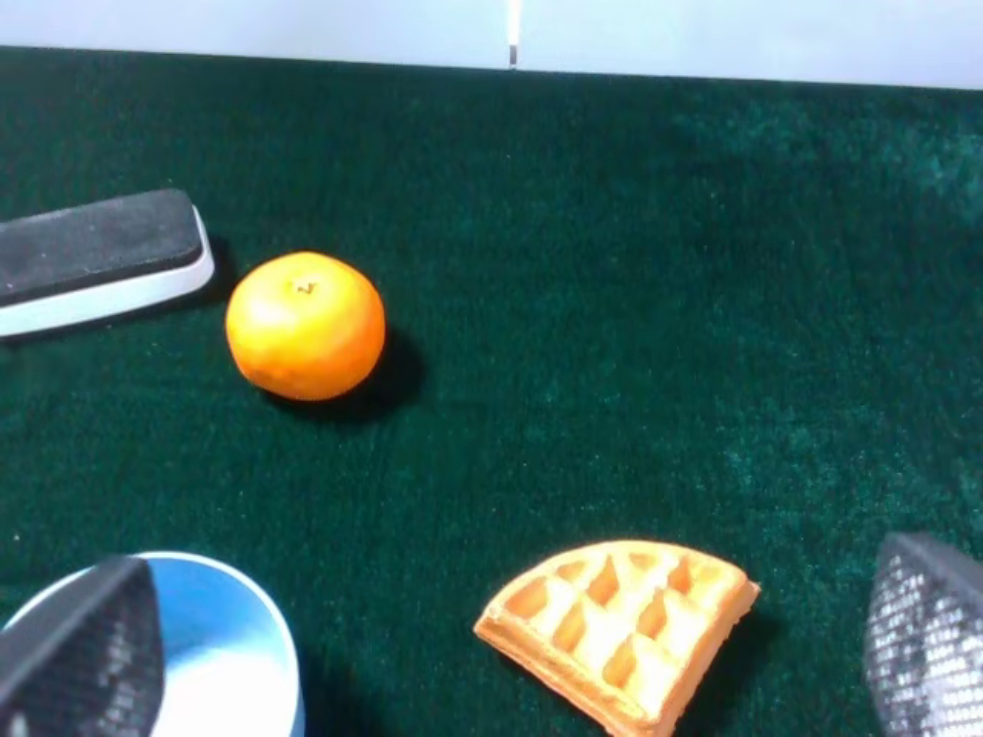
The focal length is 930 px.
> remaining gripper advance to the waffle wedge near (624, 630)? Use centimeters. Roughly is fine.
19
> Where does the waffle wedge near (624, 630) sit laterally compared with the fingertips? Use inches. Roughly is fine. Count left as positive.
-2
